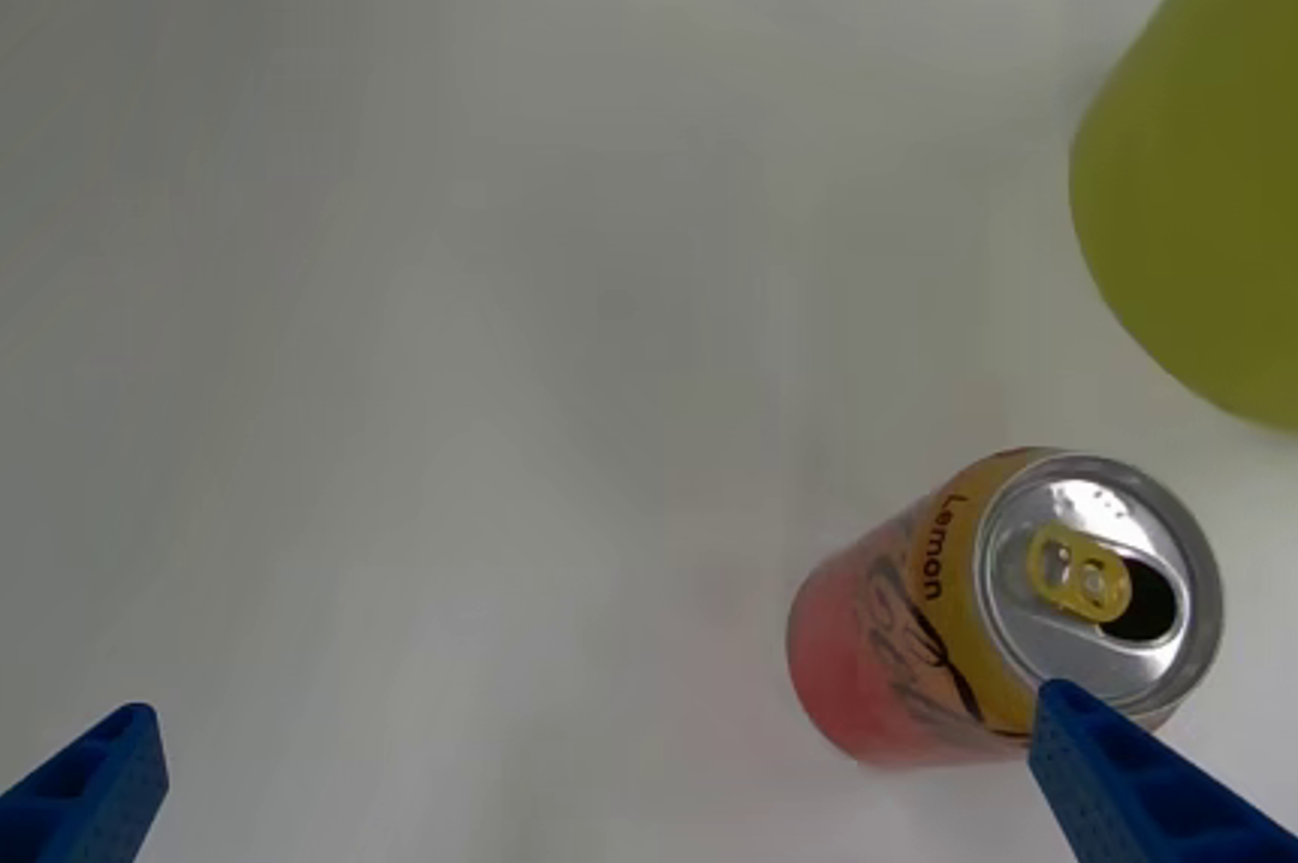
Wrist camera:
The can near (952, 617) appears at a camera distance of 24.1 cm.
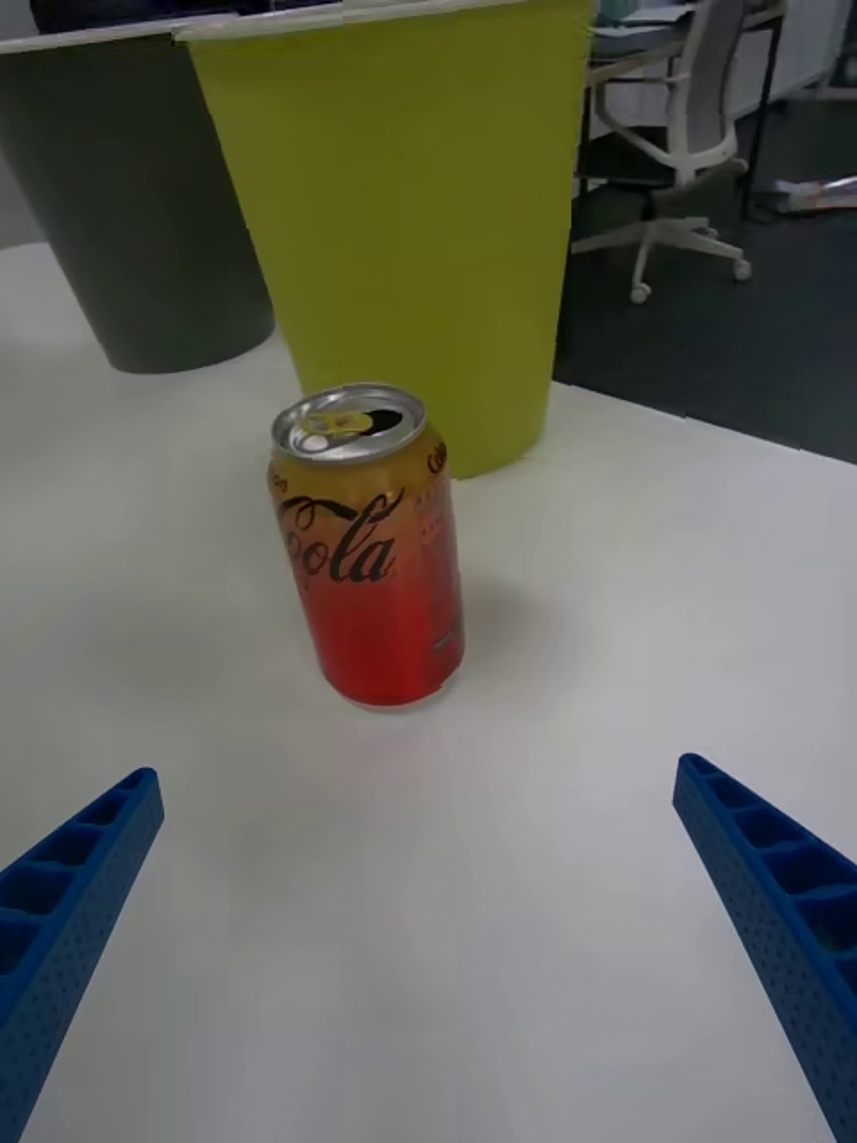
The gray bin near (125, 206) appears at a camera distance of 52.0 cm.
